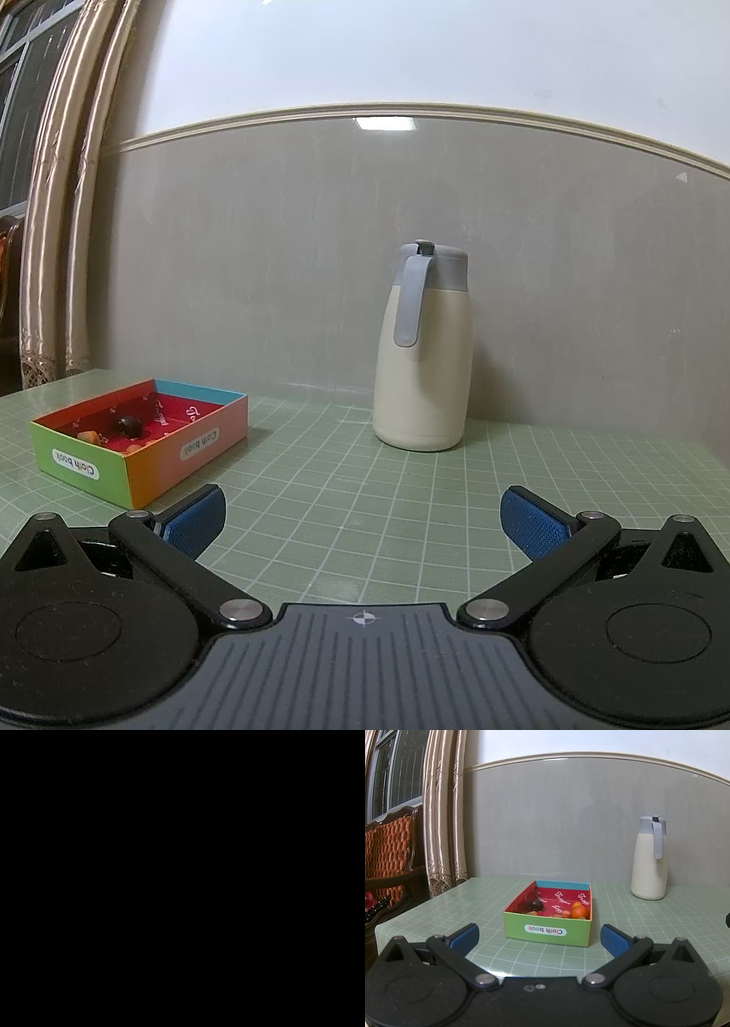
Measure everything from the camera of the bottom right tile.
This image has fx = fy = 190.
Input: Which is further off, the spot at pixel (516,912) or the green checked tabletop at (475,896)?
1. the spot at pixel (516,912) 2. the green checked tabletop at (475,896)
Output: 2
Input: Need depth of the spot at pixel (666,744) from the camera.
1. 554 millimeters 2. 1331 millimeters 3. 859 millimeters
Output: 1
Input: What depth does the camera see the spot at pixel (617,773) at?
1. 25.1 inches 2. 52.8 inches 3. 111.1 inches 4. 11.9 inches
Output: 1
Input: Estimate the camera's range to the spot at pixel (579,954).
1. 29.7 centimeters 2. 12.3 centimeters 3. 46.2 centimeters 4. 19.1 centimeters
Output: 1
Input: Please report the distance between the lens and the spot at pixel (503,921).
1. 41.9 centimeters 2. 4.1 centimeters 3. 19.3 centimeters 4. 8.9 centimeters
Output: 1
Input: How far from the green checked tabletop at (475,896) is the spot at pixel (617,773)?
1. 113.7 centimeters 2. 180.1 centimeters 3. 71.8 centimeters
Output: 3
